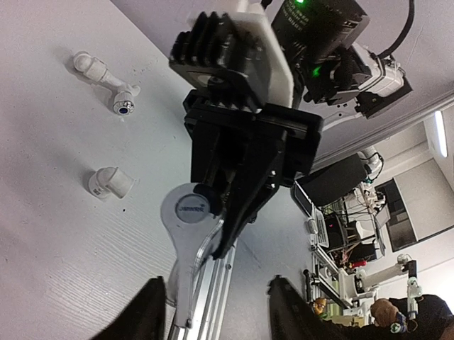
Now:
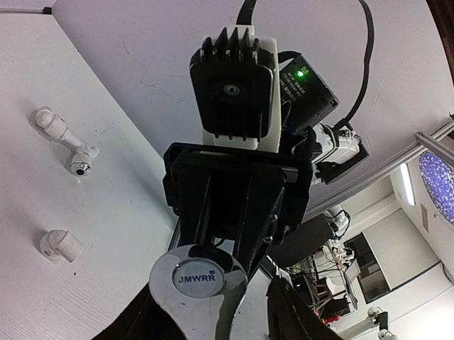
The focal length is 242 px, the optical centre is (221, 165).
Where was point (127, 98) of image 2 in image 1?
[162, 37]
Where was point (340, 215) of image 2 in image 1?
[374, 158]
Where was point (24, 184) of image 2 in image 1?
[68, 128]
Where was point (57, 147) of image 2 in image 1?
[97, 89]
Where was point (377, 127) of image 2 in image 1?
[416, 69]
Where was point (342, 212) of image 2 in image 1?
[376, 154]
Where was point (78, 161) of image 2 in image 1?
[121, 100]
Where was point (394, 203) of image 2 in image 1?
[427, 152]
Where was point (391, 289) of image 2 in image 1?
[417, 240]
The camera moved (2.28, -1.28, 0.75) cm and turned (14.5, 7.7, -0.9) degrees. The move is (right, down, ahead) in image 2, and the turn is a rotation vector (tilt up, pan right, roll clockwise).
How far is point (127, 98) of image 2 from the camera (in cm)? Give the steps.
Match in image 1: (162, 37)
Lens distortion: too large to triangulate
Estimated depth ≈ 63.8 cm
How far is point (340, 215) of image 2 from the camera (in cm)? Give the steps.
Match in image 1: (374, 158)
Lens distortion: too large to triangulate
Estimated depth ≈ 188.3 cm
